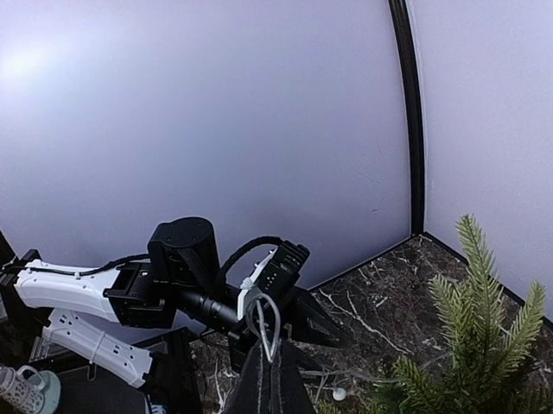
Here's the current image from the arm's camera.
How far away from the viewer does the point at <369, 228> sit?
78 cm
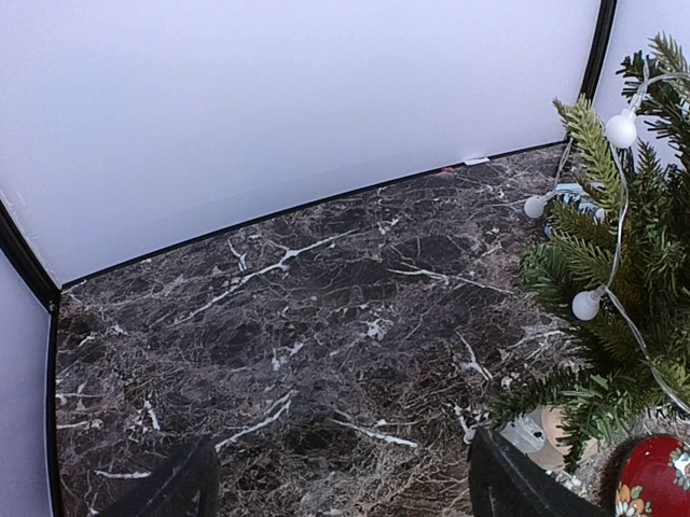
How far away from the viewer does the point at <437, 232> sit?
53 cm
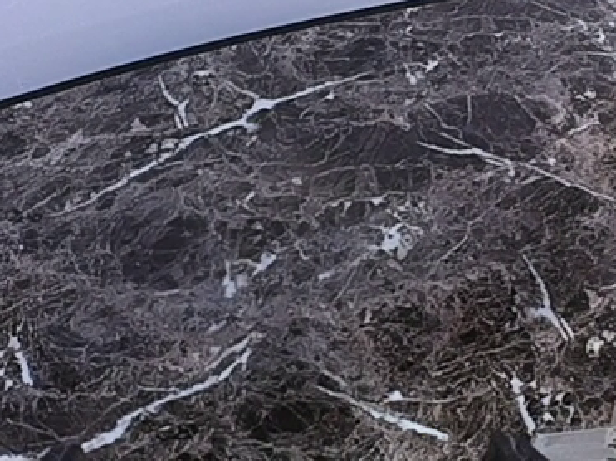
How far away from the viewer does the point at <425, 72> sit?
49 cm
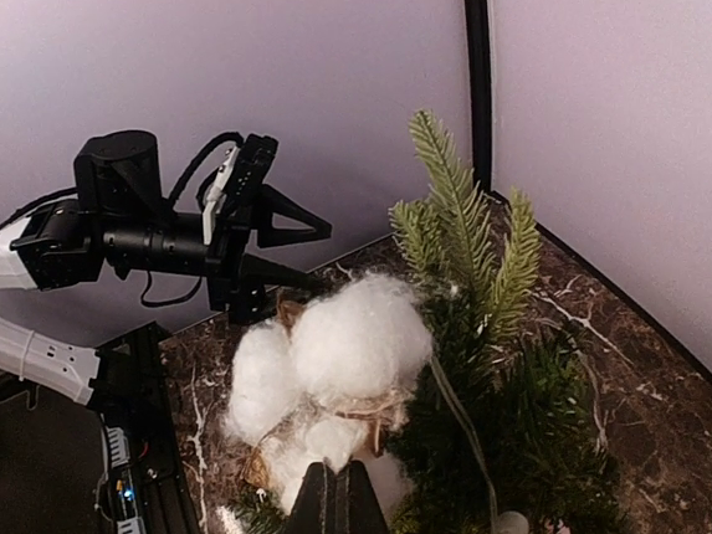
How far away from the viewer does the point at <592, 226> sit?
65 cm
